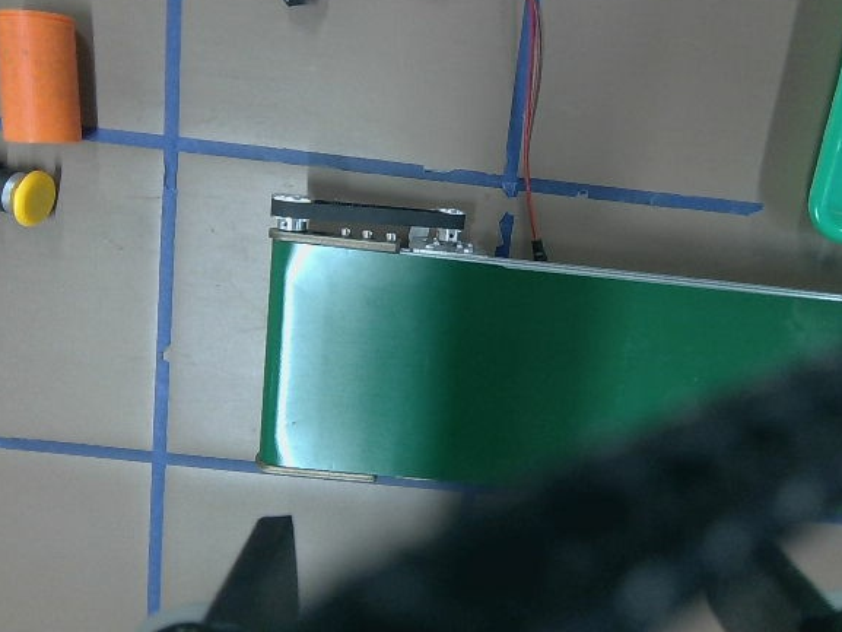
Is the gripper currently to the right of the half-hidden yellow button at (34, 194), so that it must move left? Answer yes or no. yes
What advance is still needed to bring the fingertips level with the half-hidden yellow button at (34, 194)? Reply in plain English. 0.31 metres.
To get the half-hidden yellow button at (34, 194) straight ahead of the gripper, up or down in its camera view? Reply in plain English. I'd say up.
